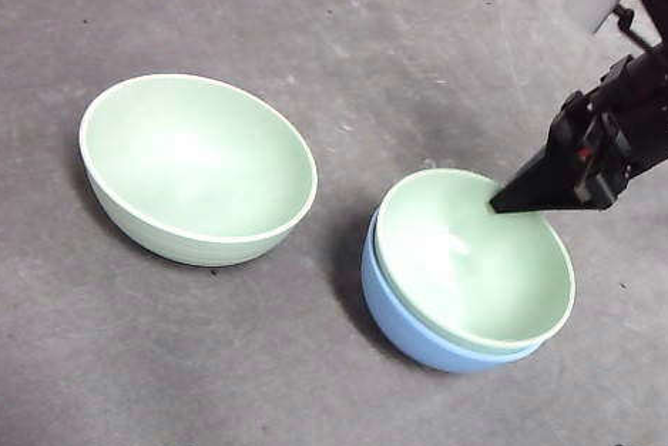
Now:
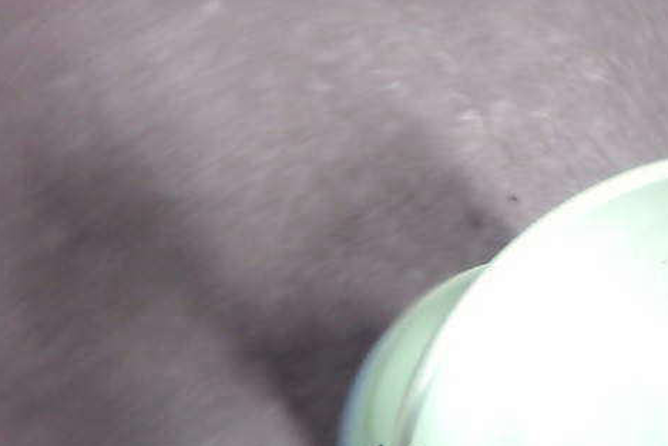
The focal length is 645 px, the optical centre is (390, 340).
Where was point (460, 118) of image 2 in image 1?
[423, 161]
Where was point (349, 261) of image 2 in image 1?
[354, 207]
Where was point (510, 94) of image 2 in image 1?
[452, 158]
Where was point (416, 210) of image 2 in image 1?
hidden
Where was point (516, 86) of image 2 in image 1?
[456, 155]
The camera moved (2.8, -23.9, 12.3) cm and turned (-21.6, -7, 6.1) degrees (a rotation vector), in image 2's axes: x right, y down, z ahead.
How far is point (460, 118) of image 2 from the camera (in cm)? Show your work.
Match in image 1: (423, 161)
Lens distortion: small
Corrected for the turn = (423, 161) rotated by (21.6, 7, -6.1) degrees = (481, -161)
Shift in y = -161 - 118 = -279 px
Pixels from centre = -161 - 340 = -501 px
Depth = (focal length · move down - pixels from centre · move ahead) / shift = (645 · (-23.9) - (-501) · 12.3) / (-279) = (-15415.5 - (-6162.3)) / (-279) = -9253.2 / (-279) = 33.2 cm
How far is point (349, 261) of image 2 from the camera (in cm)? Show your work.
Match in image 1: (354, 207)
Lens distortion: small
Corrected for the turn = (354, 207) rotated by (21.6, 7, -6.1) degrees = (403, -81)
Shift in y = -81 - 261 = -342 px
Pixels from centre = -81 - 340 = -421 px
Depth = (focal length · move down - pixels from centre · move ahead) / shift = (645 · (-23.9) - (-421) · 12.3) / (-342) = (-15415.5 - (-5178.3)) / (-342) = -10237.2 / (-342) = 29.9 cm
